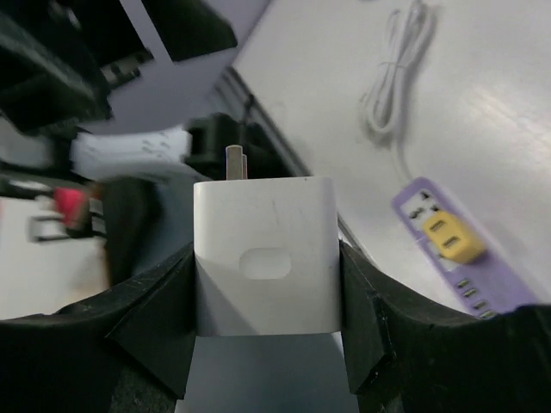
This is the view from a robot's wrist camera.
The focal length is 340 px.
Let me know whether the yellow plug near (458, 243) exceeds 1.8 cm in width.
yes
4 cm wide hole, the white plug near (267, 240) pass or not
no
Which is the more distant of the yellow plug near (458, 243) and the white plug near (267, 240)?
the yellow plug
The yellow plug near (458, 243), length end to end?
about 5.1 cm
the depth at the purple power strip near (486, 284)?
about 29.6 cm
